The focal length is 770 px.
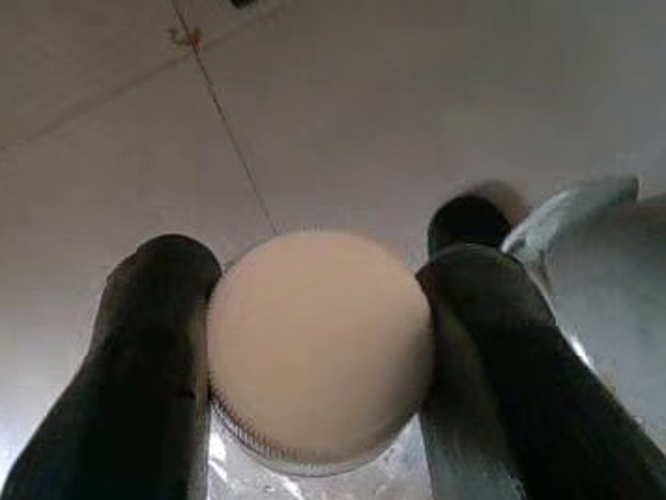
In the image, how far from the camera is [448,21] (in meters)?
0.62

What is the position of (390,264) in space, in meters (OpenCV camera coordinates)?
(0.007, 0.002, 0.091)

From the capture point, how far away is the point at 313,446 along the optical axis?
8.3 cm

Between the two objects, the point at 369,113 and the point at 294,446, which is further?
the point at 369,113

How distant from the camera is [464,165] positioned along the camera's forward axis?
632 millimetres

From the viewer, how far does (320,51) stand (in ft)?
2.06

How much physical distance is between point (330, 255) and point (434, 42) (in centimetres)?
56.3

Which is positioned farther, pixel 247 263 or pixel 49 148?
pixel 49 148

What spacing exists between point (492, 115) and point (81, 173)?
350 mm

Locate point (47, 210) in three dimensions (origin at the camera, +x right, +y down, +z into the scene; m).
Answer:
(-0.250, -0.034, 0.647)

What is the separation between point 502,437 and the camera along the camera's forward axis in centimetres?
6.9

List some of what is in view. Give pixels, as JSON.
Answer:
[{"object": "clear glass jar", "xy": [317, 431]}]

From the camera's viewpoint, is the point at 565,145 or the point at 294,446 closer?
the point at 294,446

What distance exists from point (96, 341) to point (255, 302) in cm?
1.9

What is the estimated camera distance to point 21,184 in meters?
0.65

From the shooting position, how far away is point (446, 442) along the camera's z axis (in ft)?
0.28

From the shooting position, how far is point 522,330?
79mm
